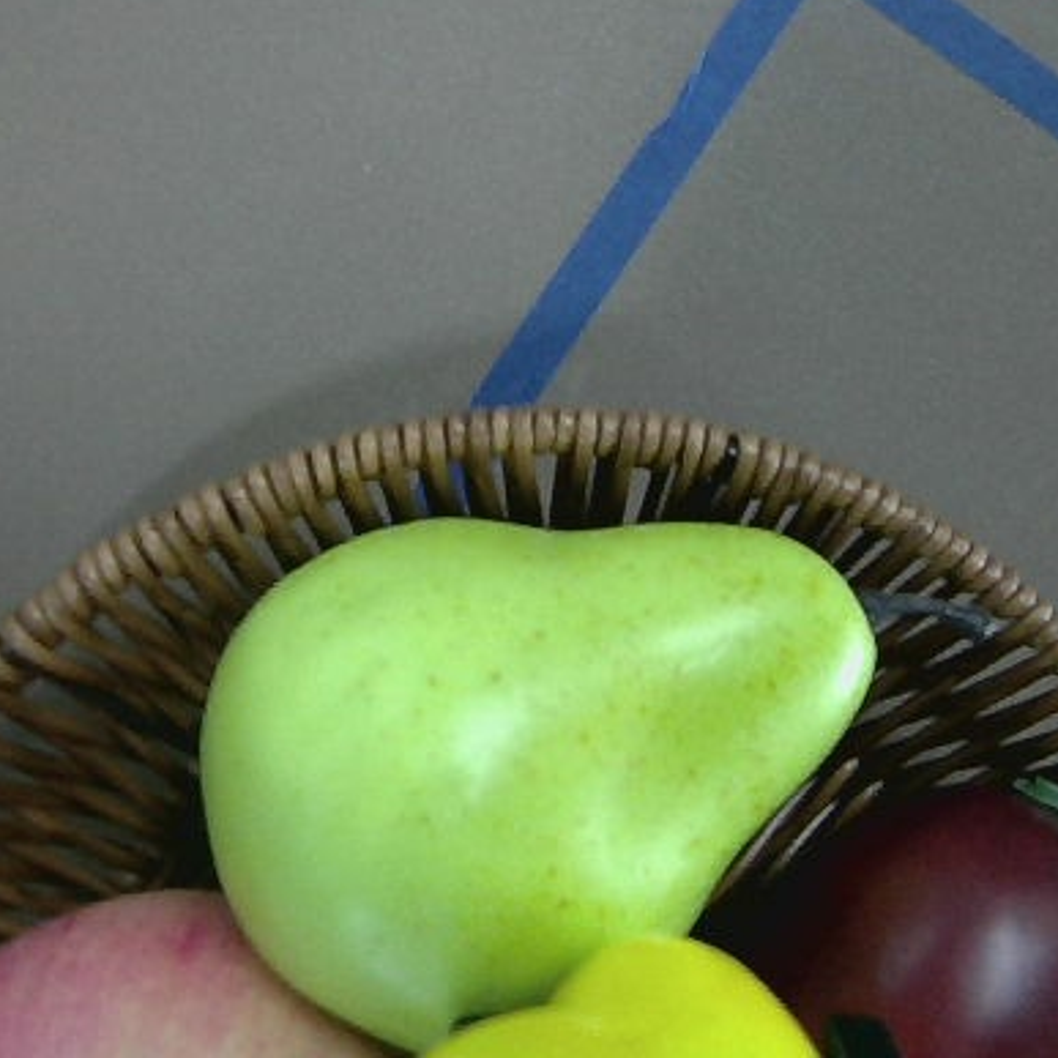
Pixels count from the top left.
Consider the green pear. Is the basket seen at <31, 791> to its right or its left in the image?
left
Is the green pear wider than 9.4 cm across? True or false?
false
